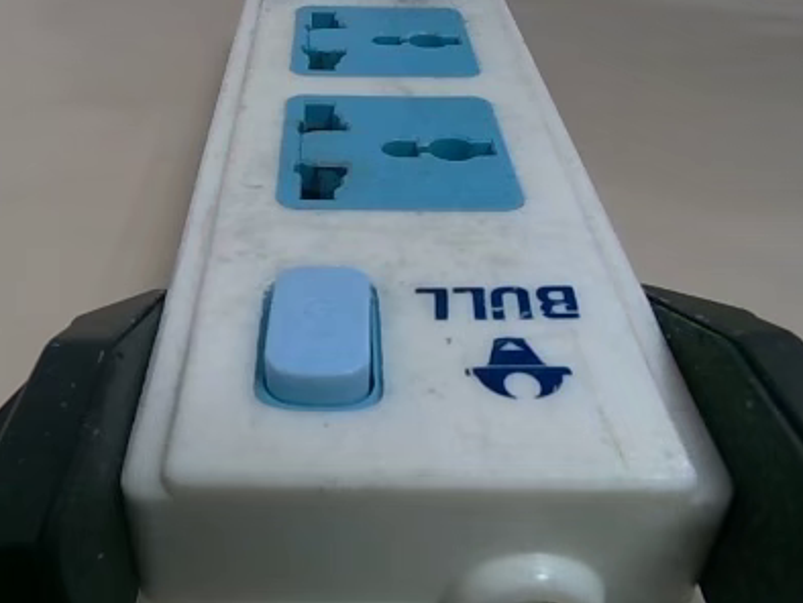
- How much is the width of the blue switch?
- About 1.2 cm
